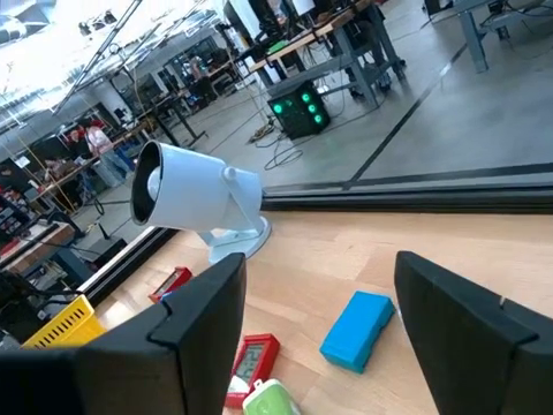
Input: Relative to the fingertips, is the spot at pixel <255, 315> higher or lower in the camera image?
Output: The spot at pixel <255, 315> is lower in the camera image.
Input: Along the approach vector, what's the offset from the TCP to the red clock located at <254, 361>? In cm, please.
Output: 16.0 centimeters ahead.
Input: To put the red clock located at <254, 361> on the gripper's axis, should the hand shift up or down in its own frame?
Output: Move down.
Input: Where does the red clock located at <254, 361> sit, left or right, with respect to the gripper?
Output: From what I can see, left.
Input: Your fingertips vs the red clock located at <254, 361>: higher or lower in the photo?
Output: The fingertips are higher in the photo.
